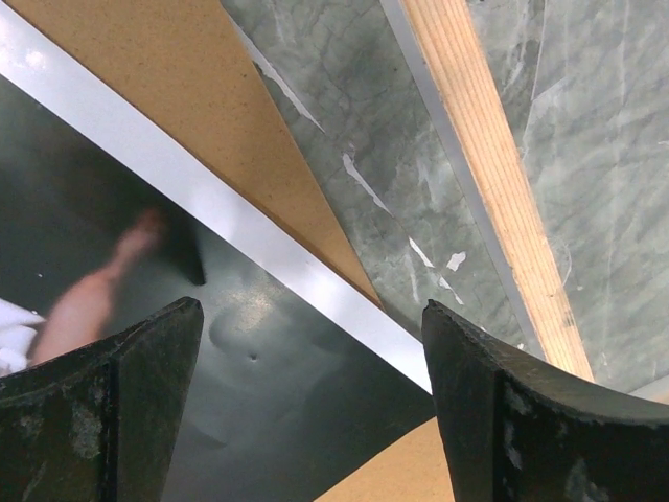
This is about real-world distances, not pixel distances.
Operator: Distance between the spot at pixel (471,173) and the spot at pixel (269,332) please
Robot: roughly 95 millimeters
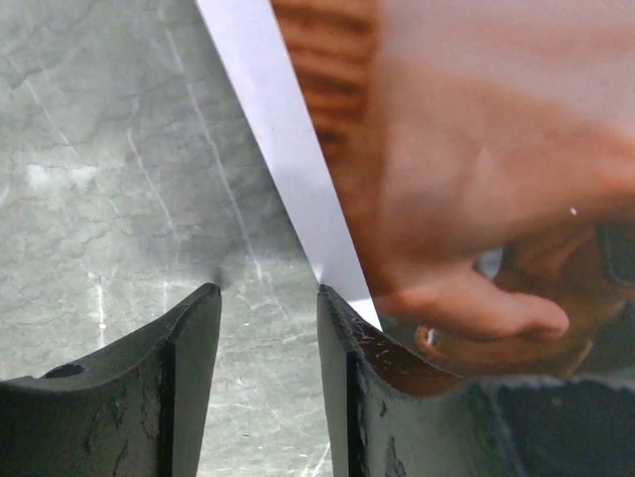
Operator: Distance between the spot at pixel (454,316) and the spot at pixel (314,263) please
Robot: roughly 52 millimeters
